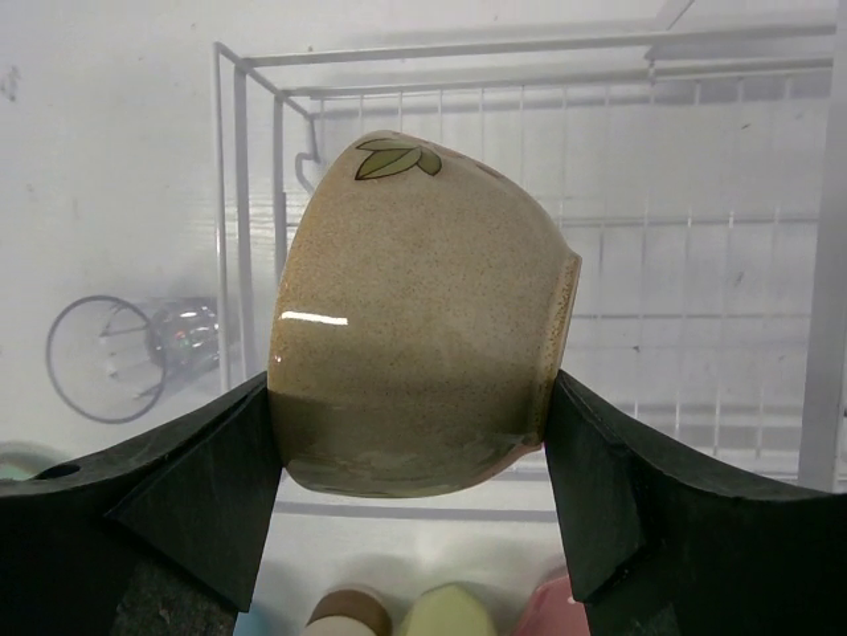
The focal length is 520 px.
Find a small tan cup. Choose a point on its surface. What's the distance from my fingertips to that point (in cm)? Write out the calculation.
Where the fingertips would meet: pixel (415, 379), depth ≈ 14.9 cm
Small tan cup: pixel (421, 317), depth ≈ 11.7 cm
Ahead = object depth - fingertip depth = 11.7 - 14.9 = -3.2 cm
Right of the fingertips ≈ 0.2 cm
Down from the fingertips ≈ -1.8 cm
Distance = sqrt(ahead^2 + right^2 + down^2) = sqrt((-3.2)^2 + 0.2^2 + (-1.8)^2) = 3.7 cm
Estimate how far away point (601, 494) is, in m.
0.094
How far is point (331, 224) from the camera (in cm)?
11.9
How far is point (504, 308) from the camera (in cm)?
12.0
